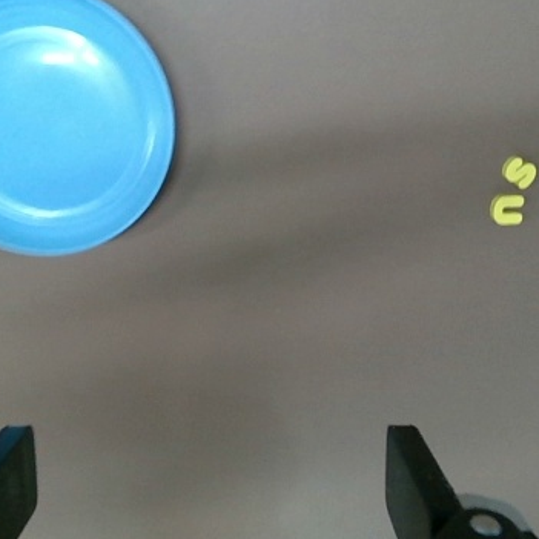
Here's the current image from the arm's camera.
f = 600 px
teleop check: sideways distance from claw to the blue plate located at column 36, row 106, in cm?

Left: 14.9 cm.

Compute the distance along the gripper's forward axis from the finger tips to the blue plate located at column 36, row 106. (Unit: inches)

11.3 in.

